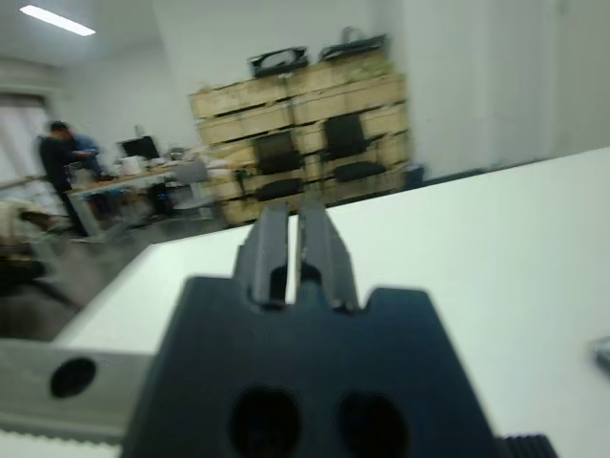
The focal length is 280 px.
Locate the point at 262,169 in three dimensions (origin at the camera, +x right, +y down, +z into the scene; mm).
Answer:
(-246, -533, 2436)

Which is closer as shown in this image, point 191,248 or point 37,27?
point 191,248

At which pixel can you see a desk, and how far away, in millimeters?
(128, 179), 2894 millimeters

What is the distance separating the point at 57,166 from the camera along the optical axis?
2877mm

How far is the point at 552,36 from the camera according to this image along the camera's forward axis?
6.318ft

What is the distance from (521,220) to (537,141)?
98.25 inches

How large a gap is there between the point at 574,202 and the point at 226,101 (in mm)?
2598

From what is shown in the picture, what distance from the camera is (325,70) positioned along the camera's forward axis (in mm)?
2438

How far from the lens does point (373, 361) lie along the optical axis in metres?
0.045

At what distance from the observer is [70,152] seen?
112.96 inches

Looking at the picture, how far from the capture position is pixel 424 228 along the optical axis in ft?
1.674

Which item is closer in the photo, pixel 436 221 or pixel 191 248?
pixel 436 221

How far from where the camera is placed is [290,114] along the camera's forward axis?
2542mm

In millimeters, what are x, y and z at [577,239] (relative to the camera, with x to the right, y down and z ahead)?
(402, 13, 385)

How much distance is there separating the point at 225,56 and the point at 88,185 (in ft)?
6.567

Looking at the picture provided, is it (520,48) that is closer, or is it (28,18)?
(520,48)

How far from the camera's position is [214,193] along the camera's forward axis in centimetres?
261.4

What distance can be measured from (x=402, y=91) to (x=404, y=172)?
678 mm
